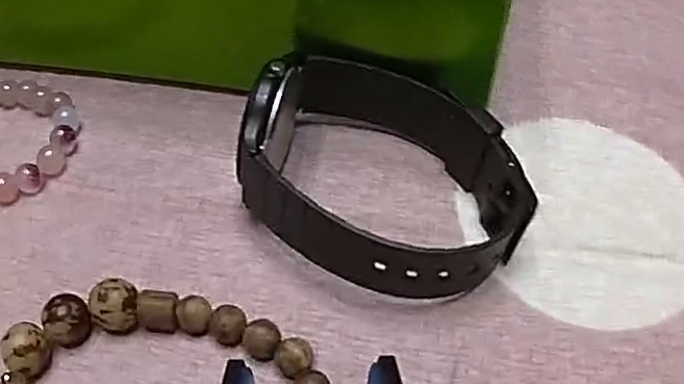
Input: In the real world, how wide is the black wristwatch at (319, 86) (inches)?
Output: It measures about 2.6 in.
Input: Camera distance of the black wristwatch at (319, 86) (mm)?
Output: Somewhere near 167 mm.
